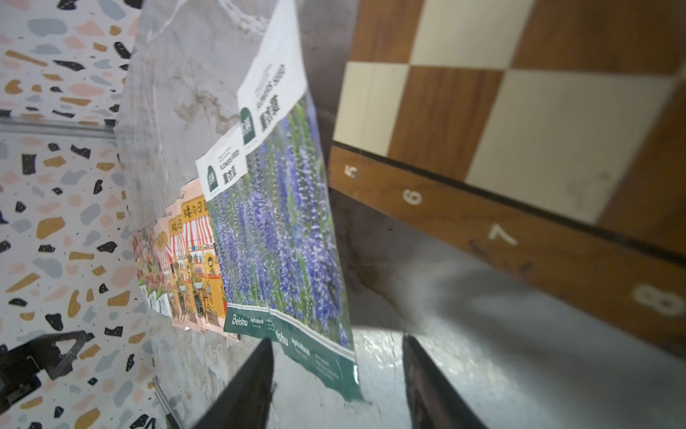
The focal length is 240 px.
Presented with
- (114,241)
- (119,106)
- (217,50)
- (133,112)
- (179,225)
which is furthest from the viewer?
(114,241)

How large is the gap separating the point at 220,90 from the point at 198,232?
0.521ft

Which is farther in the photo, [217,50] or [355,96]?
[217,50]

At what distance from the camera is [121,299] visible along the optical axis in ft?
2.38

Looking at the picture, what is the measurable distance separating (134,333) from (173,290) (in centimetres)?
51.7

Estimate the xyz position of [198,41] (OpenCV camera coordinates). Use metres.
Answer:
(-0.138, -0.158, 0.237)

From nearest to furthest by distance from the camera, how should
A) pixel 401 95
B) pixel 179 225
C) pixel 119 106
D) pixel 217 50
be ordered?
pixel 401 95, pixel 217 50, pixel 179 225, pixel 119 106

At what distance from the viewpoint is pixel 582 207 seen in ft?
0.16

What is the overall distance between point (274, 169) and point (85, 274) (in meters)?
0.88

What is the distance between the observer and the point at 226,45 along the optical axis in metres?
0.20

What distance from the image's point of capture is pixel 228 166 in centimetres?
21.8

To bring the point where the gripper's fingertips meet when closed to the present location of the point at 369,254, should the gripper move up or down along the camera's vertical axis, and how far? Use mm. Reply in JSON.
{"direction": "up", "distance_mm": 30}

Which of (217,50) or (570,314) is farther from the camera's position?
(217,50)

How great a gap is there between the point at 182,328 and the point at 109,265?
1.760ft

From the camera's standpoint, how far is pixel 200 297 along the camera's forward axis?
0.31 meters

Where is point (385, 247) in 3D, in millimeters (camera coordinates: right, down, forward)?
(23, 16, 118)

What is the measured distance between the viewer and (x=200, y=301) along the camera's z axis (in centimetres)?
30.8

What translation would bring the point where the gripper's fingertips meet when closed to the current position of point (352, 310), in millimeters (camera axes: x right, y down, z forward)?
(8, 1, 42)

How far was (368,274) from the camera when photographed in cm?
12.6

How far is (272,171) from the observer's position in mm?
157

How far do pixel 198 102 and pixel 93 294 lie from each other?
2.535 ft

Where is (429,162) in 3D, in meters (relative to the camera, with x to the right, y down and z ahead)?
(0.027, -0.014, 0.070)

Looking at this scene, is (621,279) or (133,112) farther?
(133,112)

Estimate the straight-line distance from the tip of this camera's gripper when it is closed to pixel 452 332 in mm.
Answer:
47

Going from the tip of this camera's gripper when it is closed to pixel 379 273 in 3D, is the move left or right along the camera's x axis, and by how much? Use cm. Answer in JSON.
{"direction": "right", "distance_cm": 2.0}

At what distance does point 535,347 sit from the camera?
0.268 ft

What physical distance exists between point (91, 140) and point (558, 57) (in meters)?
1.04
